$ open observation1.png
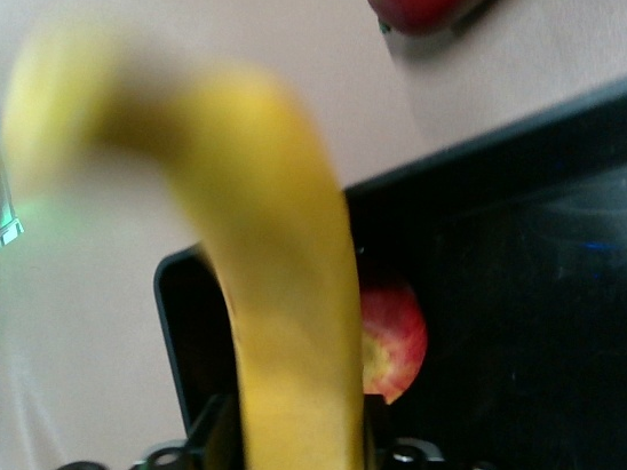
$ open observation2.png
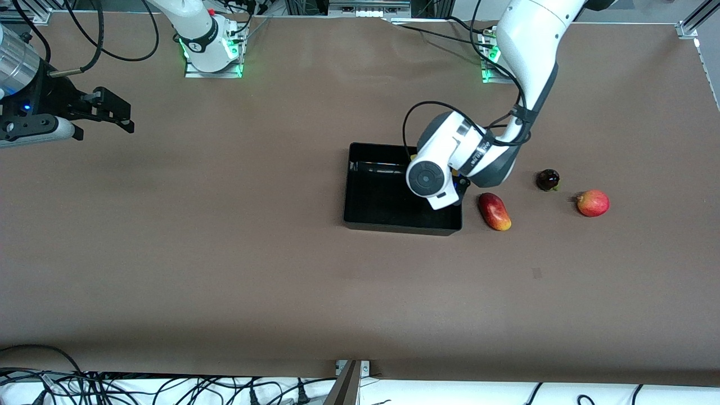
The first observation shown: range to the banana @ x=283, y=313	4.9in
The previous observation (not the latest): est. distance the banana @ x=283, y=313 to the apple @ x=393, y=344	3.0in
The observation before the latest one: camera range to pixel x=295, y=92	10.5in
